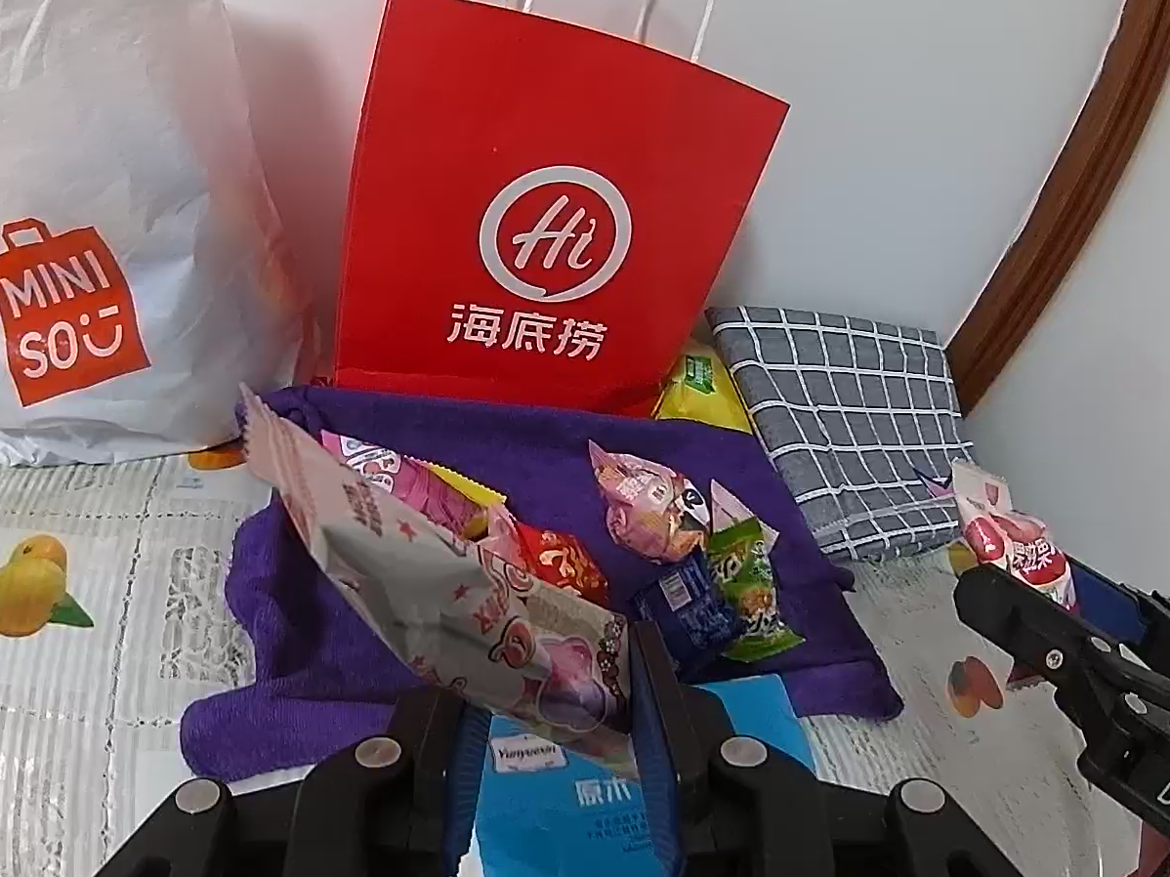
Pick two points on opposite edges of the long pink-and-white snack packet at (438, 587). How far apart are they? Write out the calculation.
Actual size ≈ 2.1 cm
Endpoints: (397, 657), (467, 541)
Size in pixels = √((467 - 397)² + (657 - 541)²) = 135 px
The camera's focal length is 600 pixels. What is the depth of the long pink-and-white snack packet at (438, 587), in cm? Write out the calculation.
Depth = focal length · actual size / size in pixels = 600 · 2.1 / 135 = 9.3 cm
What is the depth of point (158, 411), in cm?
27.5
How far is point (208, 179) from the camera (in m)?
0.211
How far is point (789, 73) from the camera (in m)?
0.347
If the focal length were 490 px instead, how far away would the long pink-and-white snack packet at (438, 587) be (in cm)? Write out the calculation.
Depth = focal length · actual size / size in pixels = 490 · 2.1 / 135 = 7.6 cm
